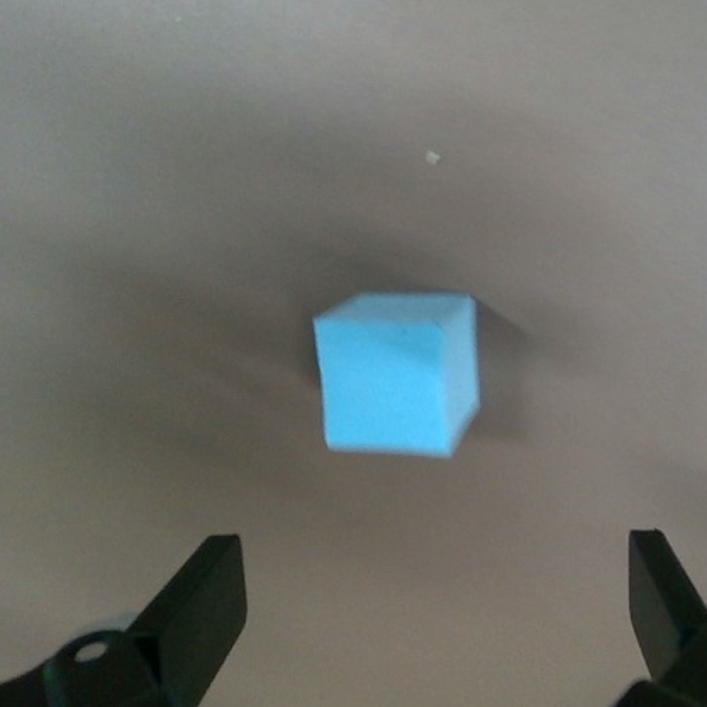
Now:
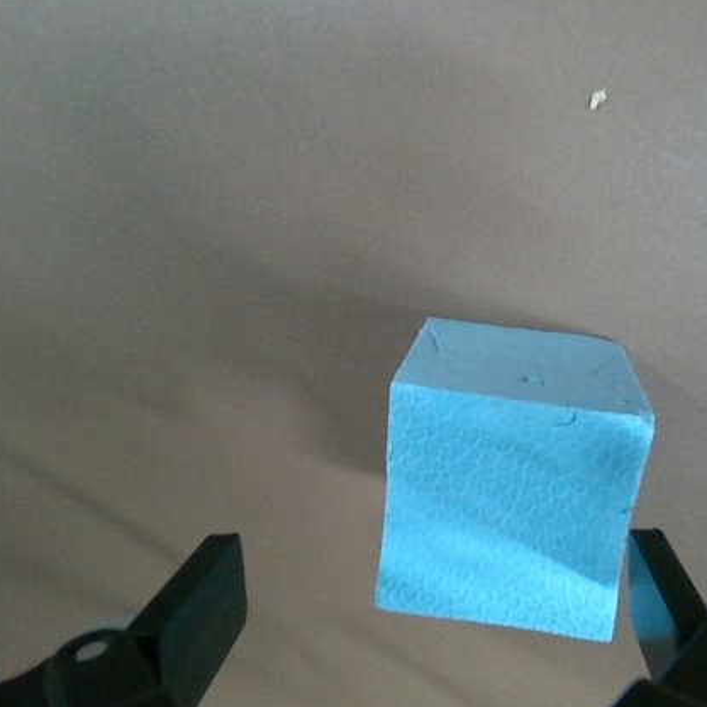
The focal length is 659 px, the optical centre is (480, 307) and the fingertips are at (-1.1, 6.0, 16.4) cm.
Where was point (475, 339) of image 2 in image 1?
[379, 301]
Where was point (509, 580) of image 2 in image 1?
[391, 422]
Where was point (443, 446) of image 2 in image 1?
[345, 353]
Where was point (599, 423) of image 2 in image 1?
[418, 332]
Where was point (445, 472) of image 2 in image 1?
[349, 368]
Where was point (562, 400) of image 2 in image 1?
[402, 323]
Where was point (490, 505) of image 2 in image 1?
[374, 382]
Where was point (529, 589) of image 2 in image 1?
[402, 426]
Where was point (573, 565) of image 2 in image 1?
[421, 410]
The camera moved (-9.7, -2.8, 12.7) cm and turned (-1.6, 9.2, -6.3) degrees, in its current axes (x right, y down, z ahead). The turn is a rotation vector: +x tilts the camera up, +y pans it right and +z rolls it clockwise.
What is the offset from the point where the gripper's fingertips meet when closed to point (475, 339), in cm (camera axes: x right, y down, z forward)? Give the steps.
In image 1: (379, 301)
Lens distortion: small
Corrected for the turn = (379, 301) rotated by (1.6, -9.2, 6.3) degrees = (269, 265)
Disparity in x = 269 - 475 = -206 px
Pixels from centre = 269 - 480 = -211 px
Depth = (focal length · move right - pixels from centre · move ahead) / disparity = (659 · (-9.7) - (-211) · 12.7) / (-206) = (-6392.3 - (-2679.7)) / (-206) = -3712.6 / (-206) = 18.0 cm
Right of the camera = (x - centre x) · depth / focal length = (475 - 480) · 18.0 / 659 = -0.1 cm
Down from the camera = (y - centre y) · depth / focal length = (339 - 307) · 18.0 / 659 = 0.9 cm
From the fingertips = (right, down, depth) - fingertips = (-0.1, 0.9, 18.0) - (-1.1, 6.0, 16.4) = (1.0, -5.1, 1.6) cm
Between the fingers? no
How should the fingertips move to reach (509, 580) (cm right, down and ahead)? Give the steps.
In image 1: (391, 422)
Lens distortion: small
Corrected for the turn = (391, 422) rotated by (1.6, -9.2, 6.3) degrees = (269, 390)
Disparity in x = 269 - 509 = -240 px
Pixels from centre = 269 - 480 = -211 px
Depth = (focal length · move right - pixels from centre · move ahead) / disparity = (659 · (-9.7) - (-211) · 12.7) / (-240) = (-6392.3 - (-2679.7)) / (-240) = -3712.6 / (-240) = 15.5 cm
Right of the camera = (x - centre x) · depth / focal length = (509 - 480) · 15.5 / 659 = 0.7 cm
Down from the camera = (y - centre y) · depth / focal length = (580 - 307) · 15.5 / 659 = 6.4 cm
From the fingertips = (right, down, depth) - fingertips = (0.7, 6.4, 15.5) - (-1.1, 6.0, 16.4) = (1.8, 0.4, -0.9) cm
Between the fingers? yes
